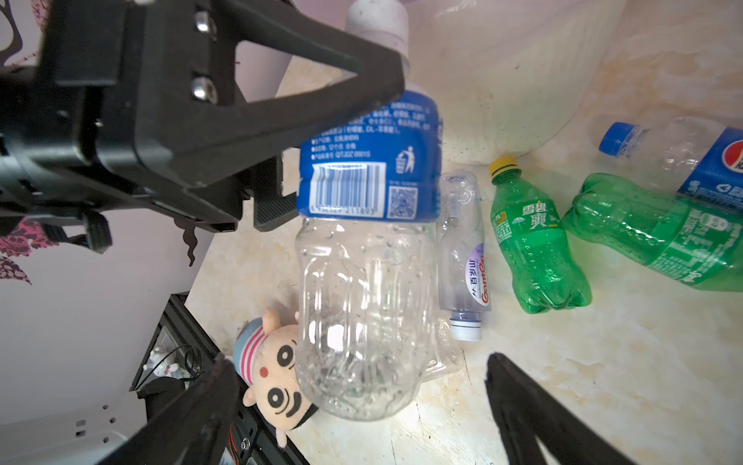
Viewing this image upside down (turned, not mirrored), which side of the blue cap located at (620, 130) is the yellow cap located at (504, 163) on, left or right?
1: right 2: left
1
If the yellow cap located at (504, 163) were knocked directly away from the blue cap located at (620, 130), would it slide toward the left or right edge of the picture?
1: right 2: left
2
